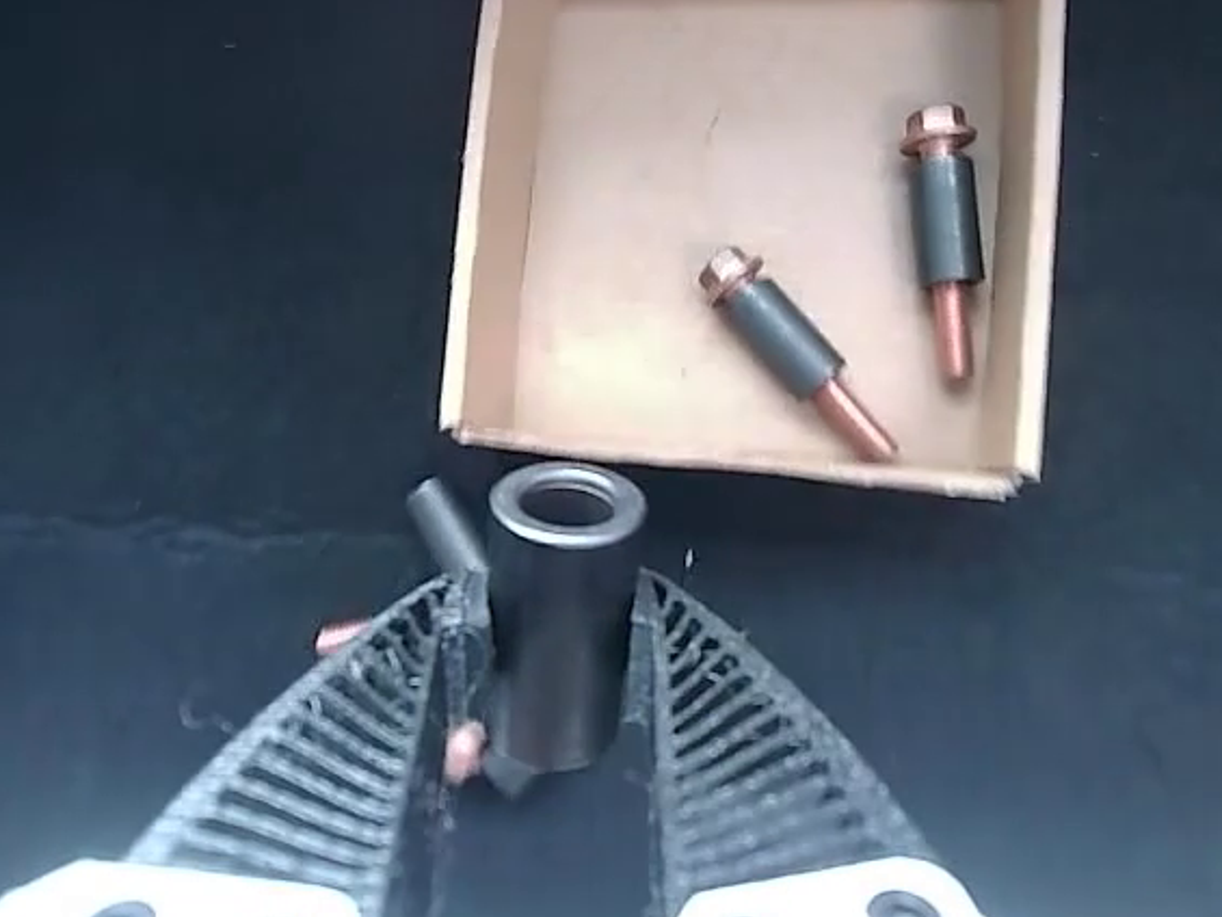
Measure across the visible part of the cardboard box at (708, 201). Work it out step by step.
Actual size ≈ 15.3 cm
Endpoints: (464, 187), (1053, 222)
Size in the image = sqrt((1053 - 464)^2 + (222 - 187)^2) = 590 px
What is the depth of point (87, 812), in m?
0.34
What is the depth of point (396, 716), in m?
0.10
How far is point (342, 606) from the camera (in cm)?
32.5
